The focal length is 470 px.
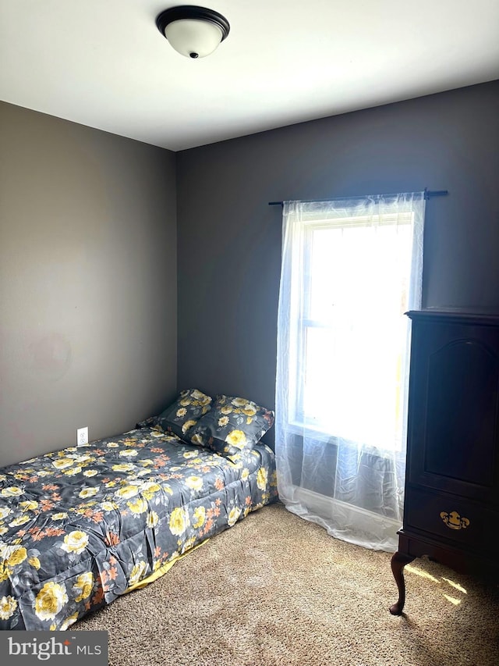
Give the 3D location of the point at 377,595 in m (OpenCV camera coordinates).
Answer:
(0.61, 1.25, 2.24)

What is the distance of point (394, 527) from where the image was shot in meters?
2.64

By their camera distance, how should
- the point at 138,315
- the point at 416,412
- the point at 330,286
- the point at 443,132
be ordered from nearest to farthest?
the point at 416,412 < the point at 443,132 < the point at 330,286 < the point at 138,315

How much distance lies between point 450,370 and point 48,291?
2.36 meters

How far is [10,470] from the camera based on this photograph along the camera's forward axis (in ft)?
8.72

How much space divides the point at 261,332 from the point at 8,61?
2.05 metres

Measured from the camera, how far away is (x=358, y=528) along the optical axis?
9.07ft

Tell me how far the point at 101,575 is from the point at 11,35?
2304 millimetres

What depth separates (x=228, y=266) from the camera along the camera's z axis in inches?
134

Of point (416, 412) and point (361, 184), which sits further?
point (361, 184)

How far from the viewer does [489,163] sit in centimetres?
227

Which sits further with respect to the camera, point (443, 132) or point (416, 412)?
point (443, 132)

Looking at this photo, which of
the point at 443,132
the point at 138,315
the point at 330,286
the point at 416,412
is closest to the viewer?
the point at 416,412

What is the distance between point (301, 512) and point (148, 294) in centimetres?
191

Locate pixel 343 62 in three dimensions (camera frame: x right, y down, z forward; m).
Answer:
(0.42, -1.21, 2.10)

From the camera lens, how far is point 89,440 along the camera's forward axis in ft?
10.6

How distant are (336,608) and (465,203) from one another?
204 cm

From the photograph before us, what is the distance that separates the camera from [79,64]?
2.14 m

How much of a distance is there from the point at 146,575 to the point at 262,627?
64 cm

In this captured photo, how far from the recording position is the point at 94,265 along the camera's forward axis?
10.5 feet

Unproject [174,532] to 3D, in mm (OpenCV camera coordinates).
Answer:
(-394, 1046, 2447)

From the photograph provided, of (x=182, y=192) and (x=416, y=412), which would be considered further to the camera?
(x=182, y=192)

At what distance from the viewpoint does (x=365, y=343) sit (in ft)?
8.80
